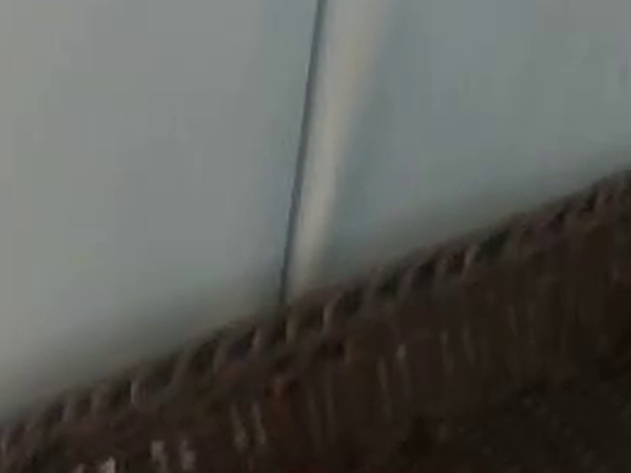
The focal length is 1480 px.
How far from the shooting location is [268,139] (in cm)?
41.6

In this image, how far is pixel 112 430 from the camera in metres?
0.399

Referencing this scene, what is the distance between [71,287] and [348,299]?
0.263ft

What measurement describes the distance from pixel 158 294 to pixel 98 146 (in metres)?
0.082

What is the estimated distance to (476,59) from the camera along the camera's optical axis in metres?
0.428

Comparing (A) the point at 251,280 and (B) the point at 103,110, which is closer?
(B) the point at 103,110

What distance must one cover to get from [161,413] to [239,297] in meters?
0.085

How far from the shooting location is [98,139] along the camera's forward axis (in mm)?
385

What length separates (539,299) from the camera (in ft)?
1.483

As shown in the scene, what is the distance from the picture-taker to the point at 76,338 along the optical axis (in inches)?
18.12

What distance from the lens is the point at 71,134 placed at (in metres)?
0.379

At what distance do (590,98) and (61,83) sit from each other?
0.602 feet

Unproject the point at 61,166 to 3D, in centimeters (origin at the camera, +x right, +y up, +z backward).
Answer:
(-6.4, 1.7, -38.8)

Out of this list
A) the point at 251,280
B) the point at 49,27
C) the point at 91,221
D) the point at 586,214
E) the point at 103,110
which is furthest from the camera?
the point at 251,280

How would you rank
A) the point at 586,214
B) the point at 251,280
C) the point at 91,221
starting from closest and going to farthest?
the point at 91,221 → the point at 586,214 → the point at 251,280

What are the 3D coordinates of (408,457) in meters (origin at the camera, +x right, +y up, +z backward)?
(0.029, -0.069, -0.459)

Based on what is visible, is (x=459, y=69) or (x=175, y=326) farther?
(x=175, y=326)

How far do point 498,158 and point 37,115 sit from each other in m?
0.167

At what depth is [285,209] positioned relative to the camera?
45.1 centimetres

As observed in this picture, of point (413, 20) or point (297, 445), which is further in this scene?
point (297, 445)

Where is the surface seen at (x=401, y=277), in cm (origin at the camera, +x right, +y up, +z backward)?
(2.5, -1.2, -42.6)

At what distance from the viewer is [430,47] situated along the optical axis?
0.413 metres

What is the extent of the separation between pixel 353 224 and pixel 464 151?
42 mm
